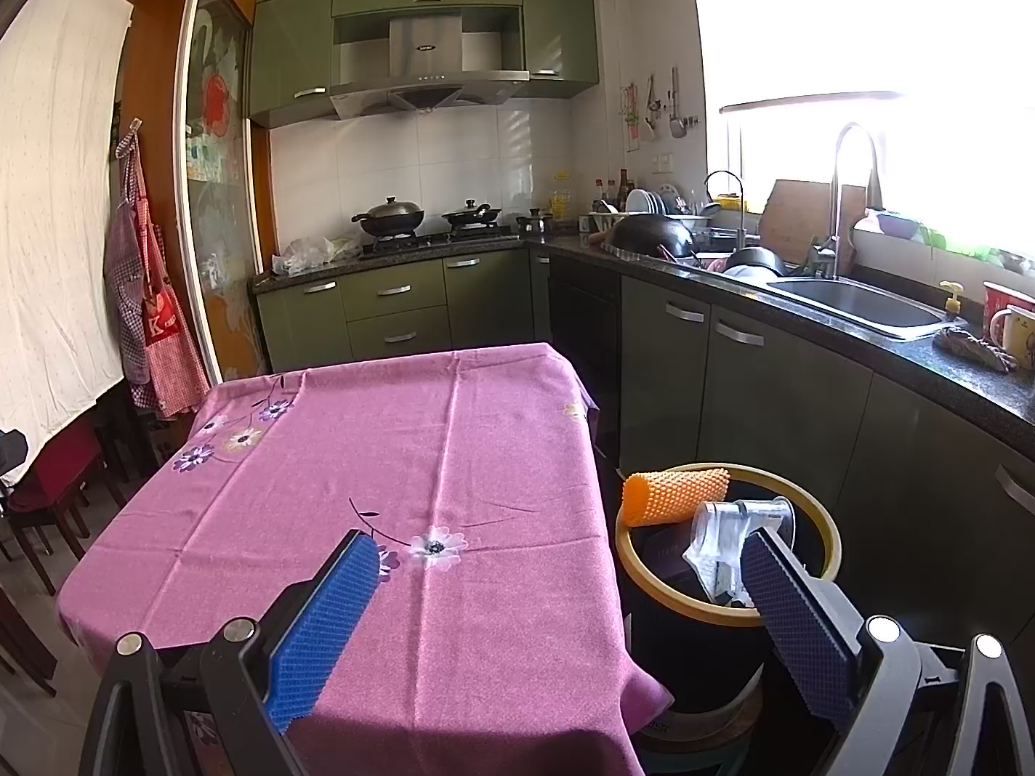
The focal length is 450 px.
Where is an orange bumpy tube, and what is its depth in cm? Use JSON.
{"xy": [675, 495], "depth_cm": 43.9}
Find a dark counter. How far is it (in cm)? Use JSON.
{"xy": [922, 370], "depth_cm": 43.9}
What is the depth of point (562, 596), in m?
0.299
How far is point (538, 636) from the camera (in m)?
0.268
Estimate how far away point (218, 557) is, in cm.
31.7
